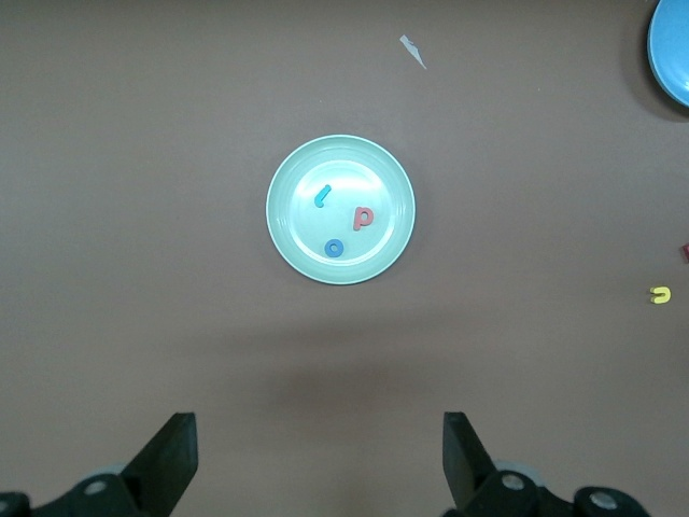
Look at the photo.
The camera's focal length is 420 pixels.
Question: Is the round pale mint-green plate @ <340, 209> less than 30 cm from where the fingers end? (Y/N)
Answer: N.

